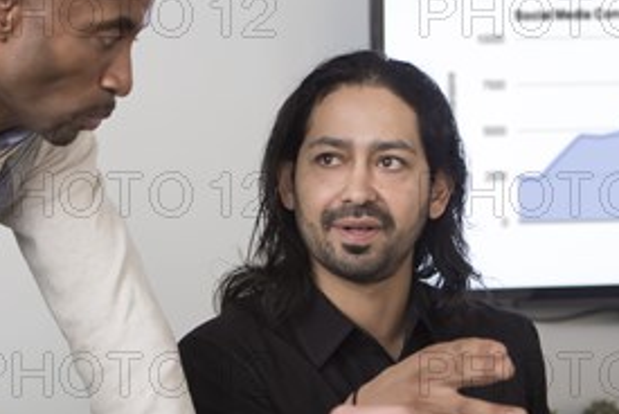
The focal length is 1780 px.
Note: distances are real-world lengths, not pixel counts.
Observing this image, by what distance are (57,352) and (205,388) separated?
37.5 inches

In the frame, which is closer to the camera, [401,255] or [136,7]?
[136,7]

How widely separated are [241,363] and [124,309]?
0.38m

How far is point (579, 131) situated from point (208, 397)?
1.33 metres

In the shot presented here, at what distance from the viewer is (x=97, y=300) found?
204 centimetres

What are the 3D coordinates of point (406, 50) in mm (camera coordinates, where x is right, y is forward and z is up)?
(178, 3318, 289)

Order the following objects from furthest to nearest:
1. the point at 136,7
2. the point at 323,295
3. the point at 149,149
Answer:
the point at 149,149, the point at 323,295, the point at 136,7

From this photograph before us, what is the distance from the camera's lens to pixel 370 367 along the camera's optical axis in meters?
2.45

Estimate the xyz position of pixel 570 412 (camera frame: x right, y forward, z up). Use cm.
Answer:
(50, 344, -40)

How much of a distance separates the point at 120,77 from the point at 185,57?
1.24 m

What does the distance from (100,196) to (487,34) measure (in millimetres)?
1385

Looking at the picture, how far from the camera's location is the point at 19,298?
3.22 metres

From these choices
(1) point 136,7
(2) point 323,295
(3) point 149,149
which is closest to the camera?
(1) point 136,7

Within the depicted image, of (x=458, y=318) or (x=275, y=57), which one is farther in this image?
(x=275, y=57)

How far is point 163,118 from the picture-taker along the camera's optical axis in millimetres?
3302

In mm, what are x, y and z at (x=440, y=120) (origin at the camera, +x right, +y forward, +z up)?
(200, 2761, 133)

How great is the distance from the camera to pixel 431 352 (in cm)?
179

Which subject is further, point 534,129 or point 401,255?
point 534,129

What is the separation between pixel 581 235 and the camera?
3.41 m

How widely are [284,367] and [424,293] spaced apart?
1.03 feet

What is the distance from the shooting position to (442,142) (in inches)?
108

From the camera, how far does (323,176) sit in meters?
2.63

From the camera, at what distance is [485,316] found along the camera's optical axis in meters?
2.65
